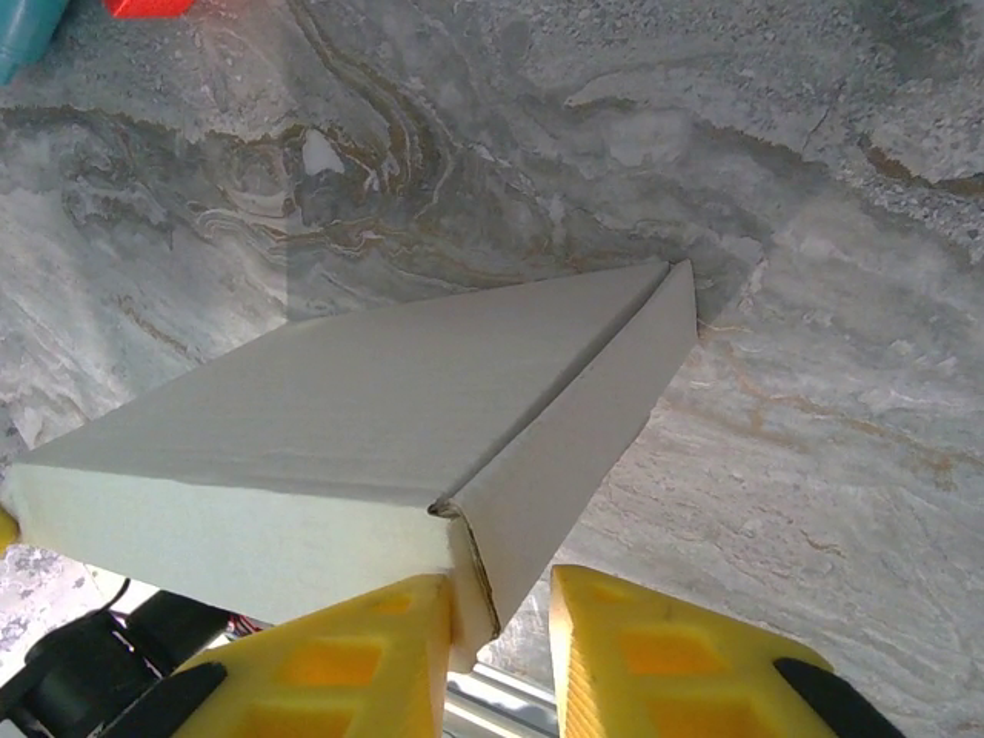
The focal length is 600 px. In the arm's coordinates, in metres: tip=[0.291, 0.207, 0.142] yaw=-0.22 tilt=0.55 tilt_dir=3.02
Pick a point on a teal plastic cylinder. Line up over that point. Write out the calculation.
Teal plastic cylinder: pixel (33, 37)
Going straight down, the gripper lands at: (526, 561)
Gap right in the image ≈ -0.310 m
Gap up in the image ≈ 0.084 m
Image right, in the arm's axes = (cos(yaw), sin(yaw)) = (cos(-0.22), sin(-0.22)) = (0.976, -0.218)
Image up, in the arm's axes = (-sin(yaw), cos(yaw)) = (0.218, 0.976)
Move = gap right × image right + gap up × image up = -0.310 × (0.976, -0.218) + 0.084 × (0.218, 0.976) = (-0.284, 0.150) m
Goal = tip + move = (0.291, 0.207) + (-0.284, 0.150) = (0.007, 0.357) m
Distance to move = √((-0.284)² + 0.150²) = 0.321 m
Lined up to begin with (within 0.02 m)? 0.321 ≥ 0.02, so no
